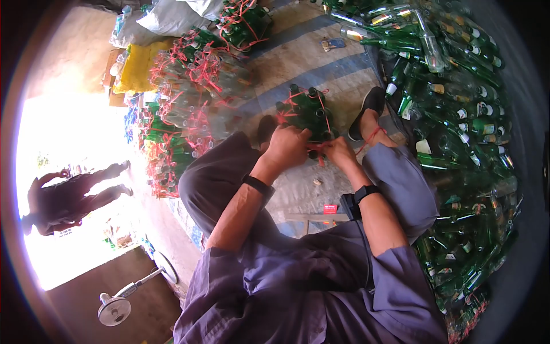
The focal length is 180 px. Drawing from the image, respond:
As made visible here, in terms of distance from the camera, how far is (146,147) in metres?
1.07

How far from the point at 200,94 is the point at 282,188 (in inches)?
26.11

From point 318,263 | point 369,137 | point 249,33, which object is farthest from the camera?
point 249,33

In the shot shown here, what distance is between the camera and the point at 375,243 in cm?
29.2

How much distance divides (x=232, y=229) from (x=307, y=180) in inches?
18.66

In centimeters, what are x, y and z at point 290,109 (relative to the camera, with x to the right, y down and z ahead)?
(1.1, -19.3, 51.8)

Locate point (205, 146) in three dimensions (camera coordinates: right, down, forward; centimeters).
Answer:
(-30.6, -9.5, 61.3)

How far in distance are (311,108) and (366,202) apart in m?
0.36

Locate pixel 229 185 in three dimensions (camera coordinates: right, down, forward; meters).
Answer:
(-0.139, 0.031, 0.412)

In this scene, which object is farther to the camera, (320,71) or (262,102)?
(262,102)

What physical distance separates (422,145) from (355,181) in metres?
0.47

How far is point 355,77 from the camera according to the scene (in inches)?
25.67

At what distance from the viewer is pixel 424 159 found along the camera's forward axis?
1.857ft

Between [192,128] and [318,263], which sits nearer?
[318,263]

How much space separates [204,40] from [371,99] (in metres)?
0.84

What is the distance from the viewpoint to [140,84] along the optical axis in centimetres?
78.5

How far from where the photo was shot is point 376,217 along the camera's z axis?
1.009 ft

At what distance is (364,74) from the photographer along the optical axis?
635 millimetres

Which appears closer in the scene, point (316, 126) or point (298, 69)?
point (316, 126)

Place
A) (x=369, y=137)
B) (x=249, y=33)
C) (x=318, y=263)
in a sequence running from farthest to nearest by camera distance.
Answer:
(x=249, y=33)
(x=369, y=137)
(x=318, y=263)

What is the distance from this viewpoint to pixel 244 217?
13.51 inches

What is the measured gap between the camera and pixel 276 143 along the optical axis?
1.349 feet

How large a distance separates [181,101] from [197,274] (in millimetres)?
823
